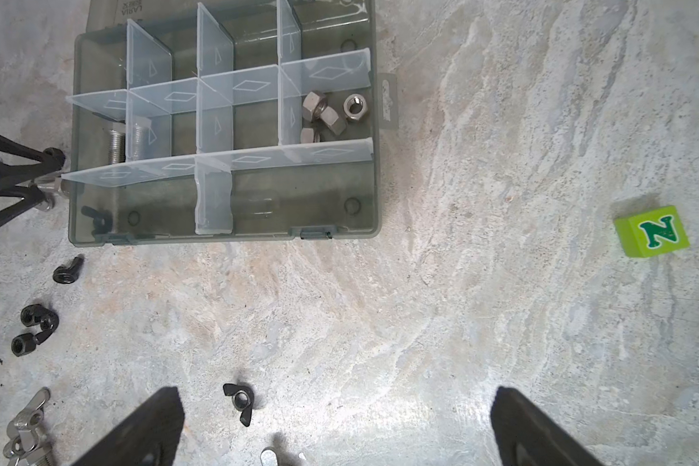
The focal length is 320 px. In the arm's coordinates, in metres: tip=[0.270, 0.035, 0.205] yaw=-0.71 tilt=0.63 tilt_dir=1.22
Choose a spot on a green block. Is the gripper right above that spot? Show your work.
Green block: pixel (651, 232)
Where the gripper would land: (385, 310)
Error right in the image ≈ 0.190 m
Error up in the image ≈ 0.058 m
Image right, in the arm's axes = (cos(yaw), sin(yaw)) = (cos(-0.71), sin(-0.71)) = (0.758, -0.652)
Image up, in the arm's axes = (-sin(yaw), cos(yaw)) = (0.652, 0.758)
Move = error right × image right + error up × image up = 0.190 × (0.758, -0.652) + 0.058 × (0.652, 0.758) = (0.182, -0.080) m
New position = tip + move = (0.270, 0.035) + (0.182, -0.080) = (0.452, -0.045) m
Distance to move = √(0.182² + (-0.080)²) = 0.199 m
Lined up (within 0.02 m)? 0.199 ≥ 0.02, so no
